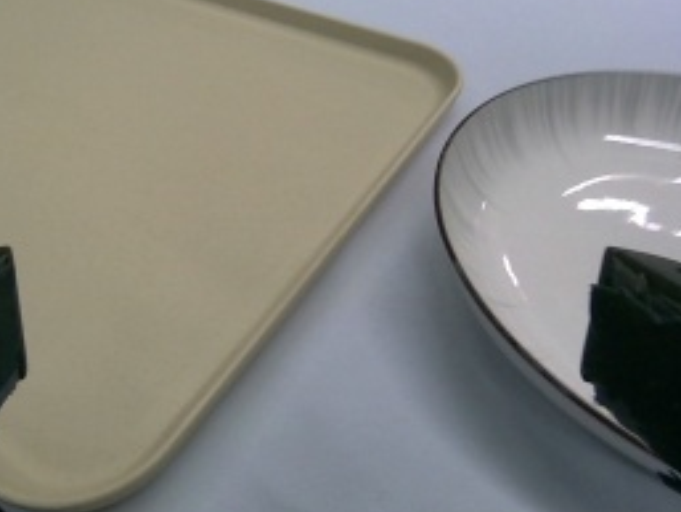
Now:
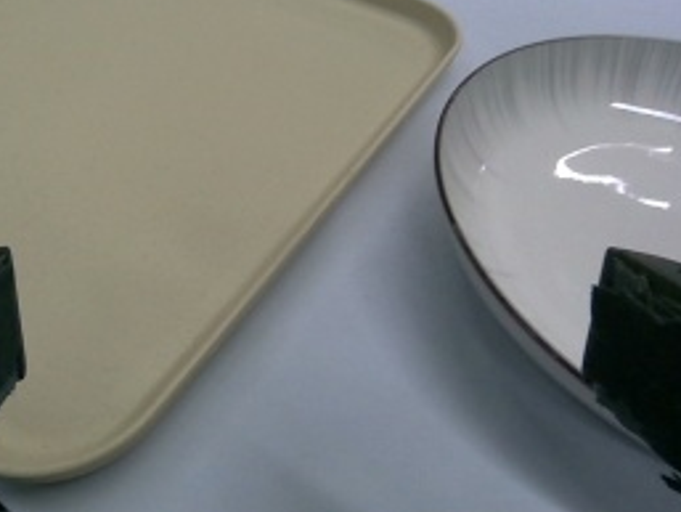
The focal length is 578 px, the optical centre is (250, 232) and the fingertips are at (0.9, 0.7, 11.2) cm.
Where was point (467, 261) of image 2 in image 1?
[468, 293]
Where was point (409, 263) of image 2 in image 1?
[415, 298]
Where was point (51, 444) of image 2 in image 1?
[75, 478]
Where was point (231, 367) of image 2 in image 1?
[246, 402]
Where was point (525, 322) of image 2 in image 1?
[526, 352]
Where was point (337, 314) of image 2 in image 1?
[347, 349]
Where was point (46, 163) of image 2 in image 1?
[70, 210]
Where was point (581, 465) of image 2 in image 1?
[587, 491]
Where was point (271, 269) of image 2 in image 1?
[282, 306]
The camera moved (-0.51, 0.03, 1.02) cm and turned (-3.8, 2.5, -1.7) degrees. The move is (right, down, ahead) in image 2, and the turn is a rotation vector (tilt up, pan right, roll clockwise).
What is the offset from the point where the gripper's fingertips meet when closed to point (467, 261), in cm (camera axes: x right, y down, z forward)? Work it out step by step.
In image 1: (468, 293)
Lens distortion: small
Corrected for the turn = (468, 293) rotated by (3.8, -2.5, 1.7) degrees = (437, 260)
Shift in x = 437 − 467 = -30 px
Pixels from centre = 437 − 250 = 187 px
Depth = (focal length × move right − pixels from centre × move ahead) / shift = (578 × (-0.51) − 187 × 1.02) / (-30) = (-294.78 − 190.74) / (-30) = -485.52 / (-30) = 16.2 cm
Right of the camera = (x − centre x) × depth / focal length = (467 − 250) × 16.2 / 578 = 6.1 cm
Down from the camera = (y − centre y) × depth / focal length = (261 − 232) × 16.2 / 578 = 0.8 cm
From the fingertips = (right, down, depth) − fingertips = (6.1, 0.8, 16.2) − (0.9, 0.7, 11.2) = (5.2, 0.1, 5.0) cm
Between the fingers? no
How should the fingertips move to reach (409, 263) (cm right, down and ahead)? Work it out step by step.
In image 1: (415, 298)
Lens distortion: small
Corrected for the turn = (415, 298) rotated by (3.8, -2.5, 1.7) degrees = (386, 263)
Shift in x = 386 − 409 = -23 px
Pixels from centre = 386 − 250 = 136 px
Depth = (focal length × move right − pixels from centre × move ahead) / shift = (578 × (-0.51) − 136 × 1.02) / (-23) = (-294.78 − 138.72) / (-23) = -433.5 / (-23) = 18.8 cm
Right of the camera = (x − centre x) × depth / focal length = (409 − 250) × 18.8 / 578 = 5.2 cm
Down from the camera = (y − centre y) × depth / focal length = (263 − 232) × 18.8 / 578 = 1.0 cm
From the fingertips = (right, down, depth) − fingertips = (5.2, 1.0, 18.8) − (0.9, 0.7, 11.2) = (4.3, 0.3, 7.6) cm
Between the fingers? no
